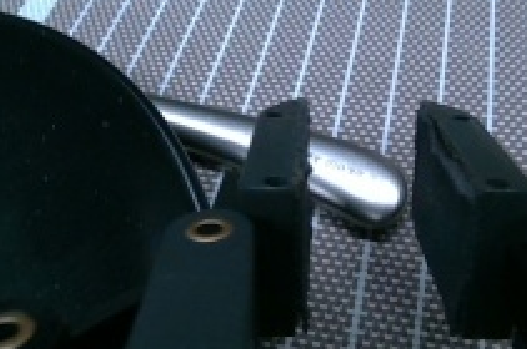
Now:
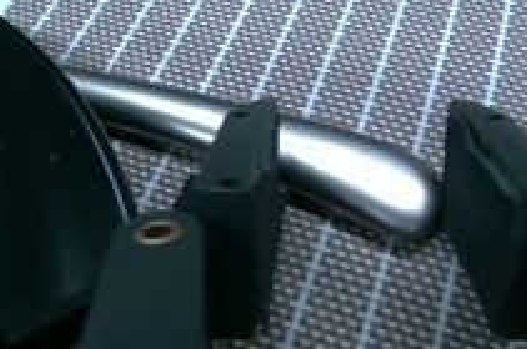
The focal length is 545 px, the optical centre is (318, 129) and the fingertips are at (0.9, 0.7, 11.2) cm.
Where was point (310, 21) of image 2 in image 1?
[287, 31]
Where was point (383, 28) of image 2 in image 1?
[348, 34]
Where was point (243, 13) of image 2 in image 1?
[232, 25]
